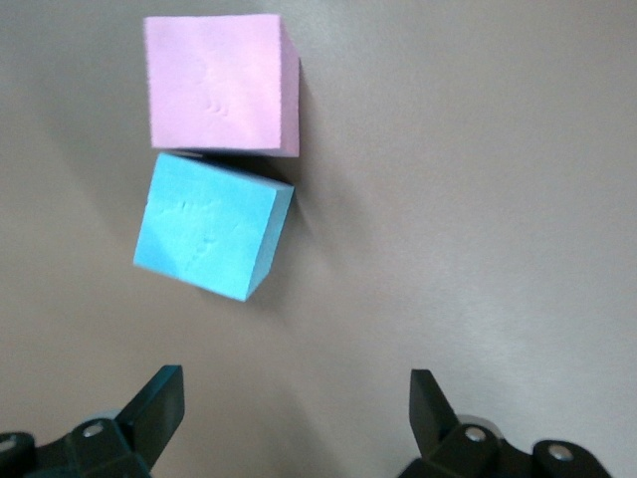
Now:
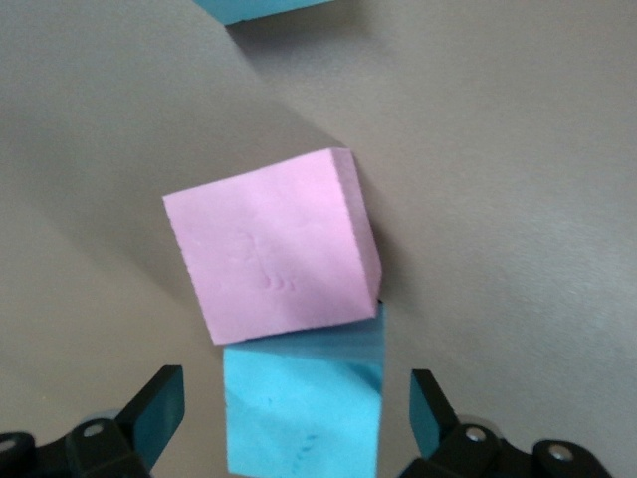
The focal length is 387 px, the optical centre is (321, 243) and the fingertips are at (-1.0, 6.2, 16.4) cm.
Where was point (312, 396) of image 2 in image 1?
[219, 206]
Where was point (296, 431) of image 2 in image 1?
[200, 235]
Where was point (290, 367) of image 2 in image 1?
[208, 180]
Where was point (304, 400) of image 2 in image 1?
[213, 209]
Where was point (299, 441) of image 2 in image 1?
[199, 243]
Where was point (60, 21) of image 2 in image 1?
out of view
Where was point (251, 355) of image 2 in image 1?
[180, 162]
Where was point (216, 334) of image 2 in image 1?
[156, 138]
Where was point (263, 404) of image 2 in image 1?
[178, 206]
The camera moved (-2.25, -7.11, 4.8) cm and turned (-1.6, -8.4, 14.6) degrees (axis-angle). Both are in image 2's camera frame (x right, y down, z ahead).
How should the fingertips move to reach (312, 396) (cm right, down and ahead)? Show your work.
In image 1: (219, 206)
Lens distortion: small
With the camera's turn undone = (219, 206) rotated by (1.6, 8.4, -14.6) degrees = (270, 216)
Parallax in y = 216 − 396 = -180 px
Pixels from centre = 216 − 243 = -27 px
Depth = (focal length × move down − pixels from centre × move ahead) ÷ parallax = (387 × (-7.11) − (-27) × 4.8) ÷ (-180) = (-2751.57 − (-129.6)) ÷ (-180) = -2621.97 ÷ (-180) = 14.6 cm
Right of the camera = (x − centre x) × depth ÷ focal length = (312 − 321) × 14.6 ÷ 387 = -0.3 cm
Down from the camera = (y − centre y) × depth ÷ focal length = (396 − 243) × 14.6 ÷ 387 = 5.8 cm
Offset = (right, down, depth) − fingertips = (-0.3, 5.8, 14.6) − (-1.0, 6.2, 16.4) = (0.7, -0.4, -1.8) cm
Between the fingers? yes
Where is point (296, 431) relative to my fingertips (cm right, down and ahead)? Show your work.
In image 1: (200, 235)
Lens distortion: small
With the camera's turn undone = (200, 235) rotated by (1.6, 8.4, -14.6) degrees = (260, 247)
Parallax in y = 247 − 431 = -184 px
Pixels from centre = 247 − 243 = 4 px
Depth = (focal length × move down − pixels from centre × move ahead) ÷ parallax = (387 × (-7.11) − 4 × 4.8) ÷ (-184) = (-2751.57 − 19.2) ÷ (-184) = -2770.77 ÷ (-184) = 15.1 cm
Right of the camera = (x − centre x) × depth ÷ focal length = (296 − 321) × 15.1 ÷ 387 = -1.0 cm
Down from the camera = (y − centre y) × depth ÷ focal length = (431 − 243) × 15.1 ÷ 387 = 7.3 cm
Offset = (right, down, depth) − fingertips = (-1.0, 7.3, 15.1) − (-1.0, 6.2, 16.4) = (0.0, 1.1, -1.3) cm
Between the fingers? maybe
